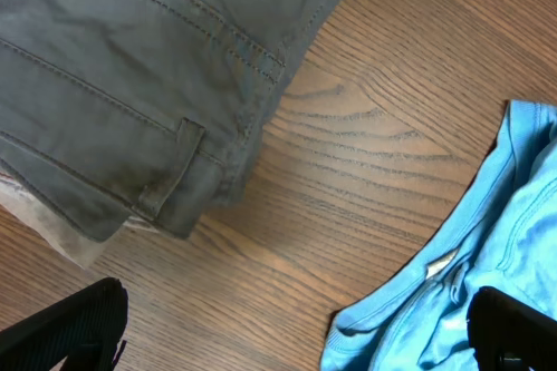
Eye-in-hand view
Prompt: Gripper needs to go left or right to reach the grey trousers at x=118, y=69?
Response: I'd say left.

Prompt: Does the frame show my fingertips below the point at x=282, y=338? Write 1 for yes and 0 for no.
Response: 0.

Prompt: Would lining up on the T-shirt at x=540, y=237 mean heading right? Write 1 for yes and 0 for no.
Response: 1

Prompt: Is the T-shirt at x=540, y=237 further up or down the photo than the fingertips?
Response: The T-shirt at x=540, y=237 is further up in the photo.

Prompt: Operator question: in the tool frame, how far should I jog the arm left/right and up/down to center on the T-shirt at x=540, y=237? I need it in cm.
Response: It's 17.2 cm right and 8.3 cm down in the gripper's frame.

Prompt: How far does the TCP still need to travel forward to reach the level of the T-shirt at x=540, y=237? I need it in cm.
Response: About 13.9 cm, forward only.

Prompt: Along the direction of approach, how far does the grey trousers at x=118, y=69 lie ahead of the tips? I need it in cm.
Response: Around 8.7 cm to go.

